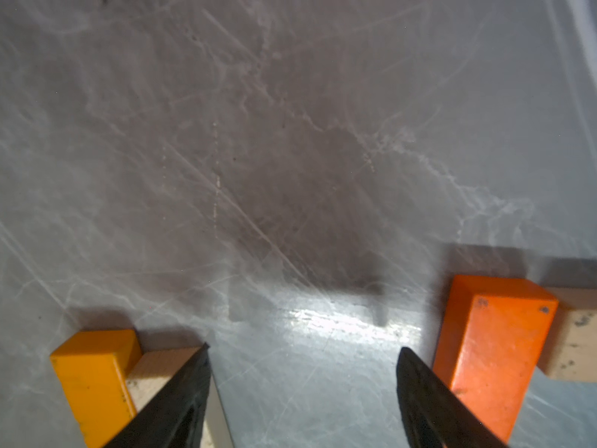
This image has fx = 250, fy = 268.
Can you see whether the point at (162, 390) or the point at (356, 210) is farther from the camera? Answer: point at (356, 210)
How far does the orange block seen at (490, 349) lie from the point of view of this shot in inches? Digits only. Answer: 3.6
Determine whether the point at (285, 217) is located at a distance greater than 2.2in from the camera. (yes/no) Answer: yes
